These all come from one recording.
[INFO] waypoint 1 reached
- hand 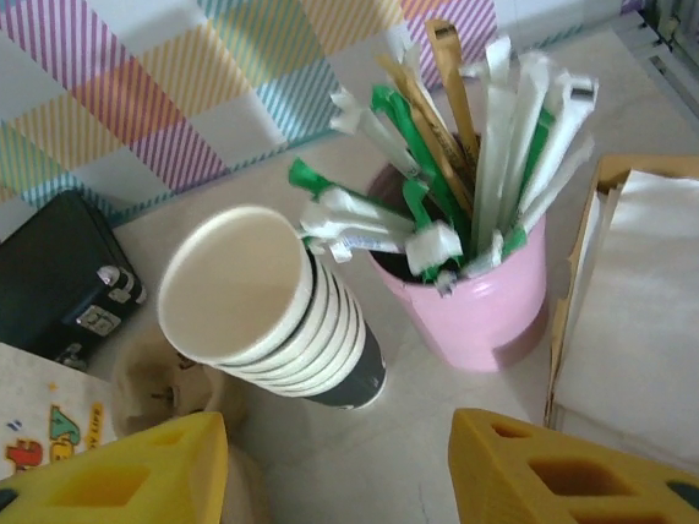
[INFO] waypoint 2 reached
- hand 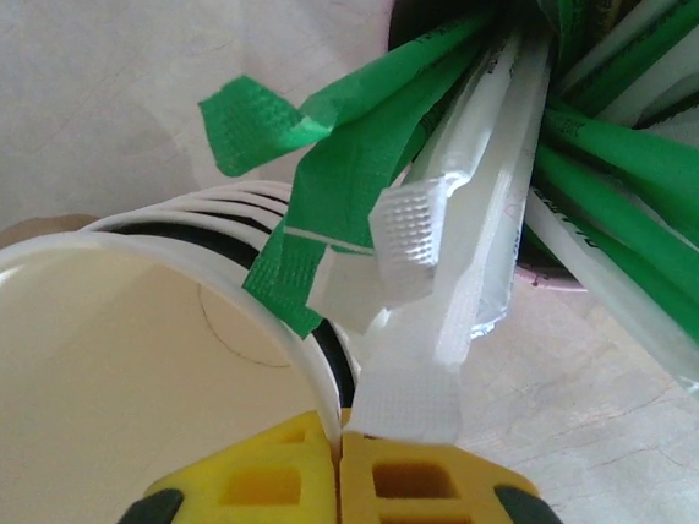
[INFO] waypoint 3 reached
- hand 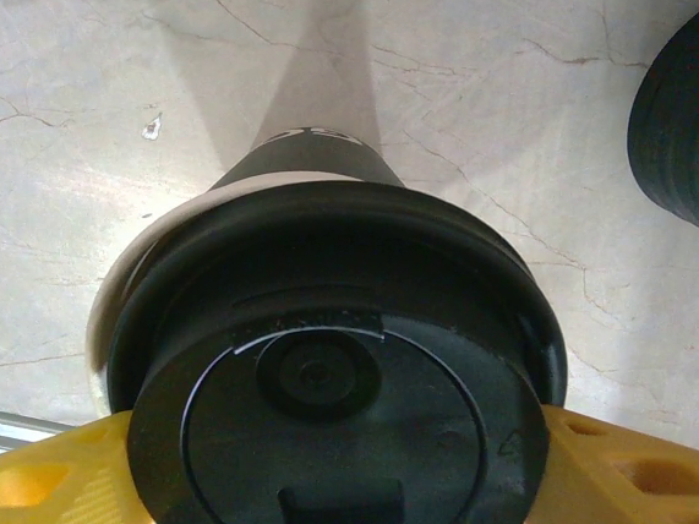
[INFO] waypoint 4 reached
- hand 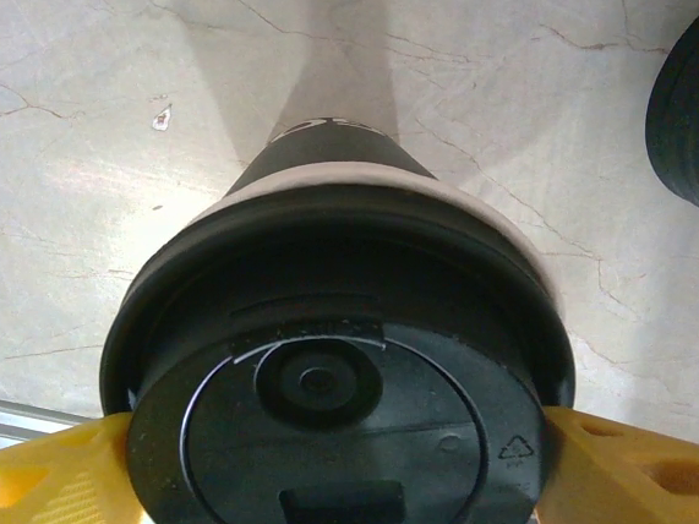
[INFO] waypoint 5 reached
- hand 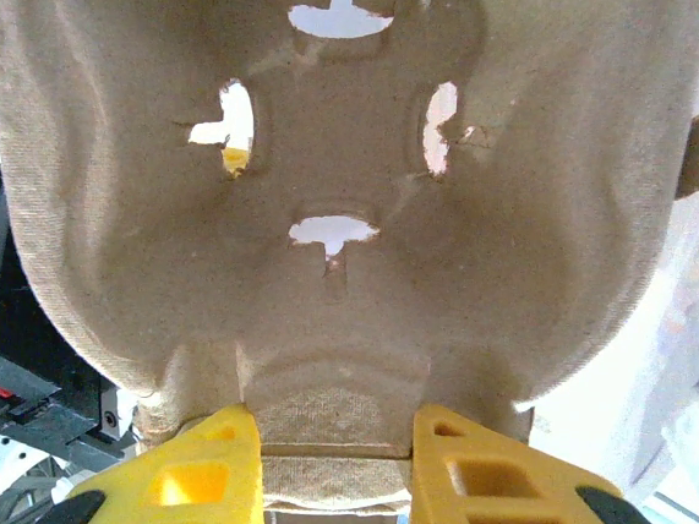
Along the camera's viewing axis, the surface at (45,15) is 6.8 cm out.
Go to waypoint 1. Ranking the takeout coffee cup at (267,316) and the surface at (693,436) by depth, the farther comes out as the surface at (693,436).
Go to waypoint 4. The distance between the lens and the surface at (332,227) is 7.2 cm.
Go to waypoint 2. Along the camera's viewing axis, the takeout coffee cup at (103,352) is 12.4 cm out.
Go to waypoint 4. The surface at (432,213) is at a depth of 7.5 cm.
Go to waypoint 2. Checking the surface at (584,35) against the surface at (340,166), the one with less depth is the surface at (340,166).
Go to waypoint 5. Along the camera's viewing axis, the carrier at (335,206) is 11.9 cm out.
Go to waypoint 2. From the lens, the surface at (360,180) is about 6.4 cm away.
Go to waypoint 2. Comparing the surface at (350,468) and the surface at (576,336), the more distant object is the surface at (576,336).
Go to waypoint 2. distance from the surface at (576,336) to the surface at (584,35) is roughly 17.5 cm
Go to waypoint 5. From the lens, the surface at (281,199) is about 11.8 cm away.
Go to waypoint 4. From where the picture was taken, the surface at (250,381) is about 6.9 cm away.
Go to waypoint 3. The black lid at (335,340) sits 7.0 cm from the camera.
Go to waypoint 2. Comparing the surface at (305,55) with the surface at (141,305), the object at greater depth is the surface at (305,55).
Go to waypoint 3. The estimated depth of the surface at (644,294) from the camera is 22.6 cm.
